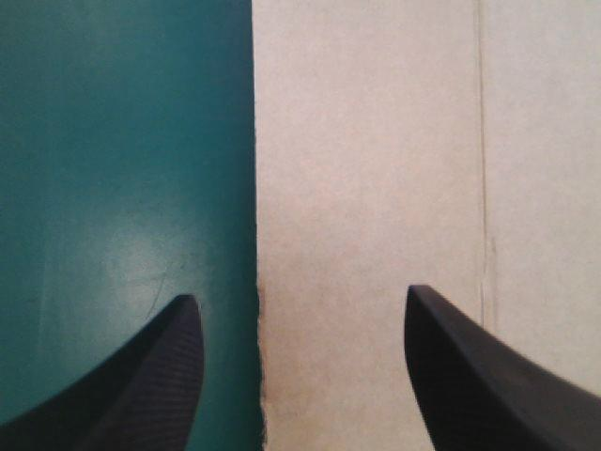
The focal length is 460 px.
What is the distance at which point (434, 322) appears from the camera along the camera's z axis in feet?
0.32

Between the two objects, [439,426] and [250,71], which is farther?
[250,71]

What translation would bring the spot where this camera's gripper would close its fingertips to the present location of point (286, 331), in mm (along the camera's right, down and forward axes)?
(-6, 28, 95)

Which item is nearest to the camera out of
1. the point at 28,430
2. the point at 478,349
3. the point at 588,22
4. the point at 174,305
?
the point at 28,430

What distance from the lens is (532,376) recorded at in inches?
2.99

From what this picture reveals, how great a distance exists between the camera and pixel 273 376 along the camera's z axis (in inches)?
8.45

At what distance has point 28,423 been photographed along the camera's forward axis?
0.07 m

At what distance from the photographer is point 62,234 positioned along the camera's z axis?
22.6 cm

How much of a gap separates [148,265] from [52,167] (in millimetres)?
68

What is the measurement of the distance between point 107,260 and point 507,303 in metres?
0.19

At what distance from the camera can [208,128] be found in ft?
0.73

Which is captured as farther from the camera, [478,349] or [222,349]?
[222,349]

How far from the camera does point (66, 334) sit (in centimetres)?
22.5

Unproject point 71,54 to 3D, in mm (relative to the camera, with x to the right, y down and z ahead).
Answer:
(-110, -72, 229)

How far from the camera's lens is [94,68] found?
0.748 ft

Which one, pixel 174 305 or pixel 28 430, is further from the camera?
pixel 174 305

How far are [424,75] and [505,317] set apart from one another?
115mm

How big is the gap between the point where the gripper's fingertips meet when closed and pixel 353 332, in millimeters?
100

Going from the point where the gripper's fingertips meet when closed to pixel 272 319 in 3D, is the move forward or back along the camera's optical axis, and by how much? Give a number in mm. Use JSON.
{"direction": "forward", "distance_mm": 95}

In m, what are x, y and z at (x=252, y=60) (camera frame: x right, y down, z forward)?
(-0.021, -0.068, 0.222)

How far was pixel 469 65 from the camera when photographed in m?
0.21

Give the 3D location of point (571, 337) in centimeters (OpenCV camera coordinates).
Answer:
(12.2, 6.0, 20.8)

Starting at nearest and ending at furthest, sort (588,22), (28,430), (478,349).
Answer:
(28,430) → (478,349) → (588,22)

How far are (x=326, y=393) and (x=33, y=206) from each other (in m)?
0.17

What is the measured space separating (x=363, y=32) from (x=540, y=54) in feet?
0.26

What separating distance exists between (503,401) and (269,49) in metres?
0.19

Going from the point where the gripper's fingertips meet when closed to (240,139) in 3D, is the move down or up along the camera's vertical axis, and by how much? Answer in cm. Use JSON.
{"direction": "up", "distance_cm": 6.2}
